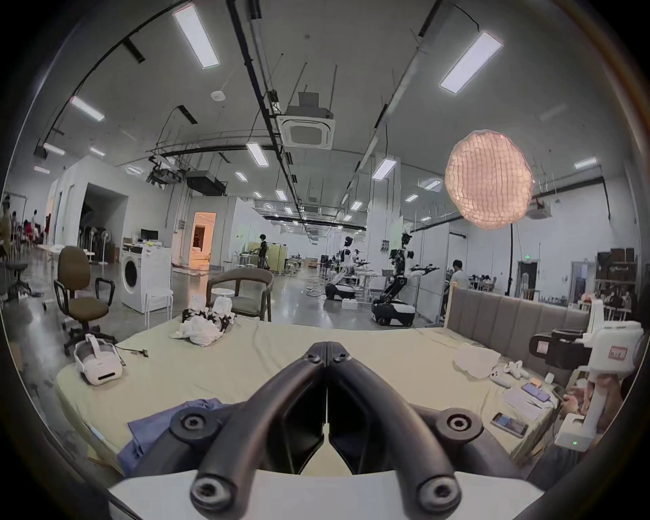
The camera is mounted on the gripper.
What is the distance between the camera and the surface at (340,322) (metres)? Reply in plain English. Its depth is about 2.95 meters.
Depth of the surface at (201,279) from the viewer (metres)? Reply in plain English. Close to 4.89 meters.
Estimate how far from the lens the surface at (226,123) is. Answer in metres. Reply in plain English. Maybe 4.83 meters.
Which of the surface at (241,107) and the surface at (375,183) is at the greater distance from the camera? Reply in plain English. The surface at (375,183) is the farther one.
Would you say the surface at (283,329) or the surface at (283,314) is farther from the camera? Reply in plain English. The surface at (283,314) is deeper.
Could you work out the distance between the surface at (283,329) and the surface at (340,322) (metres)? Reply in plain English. Close to 1.97 meters.
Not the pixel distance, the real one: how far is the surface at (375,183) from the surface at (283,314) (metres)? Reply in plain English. roughly 5.72 meters
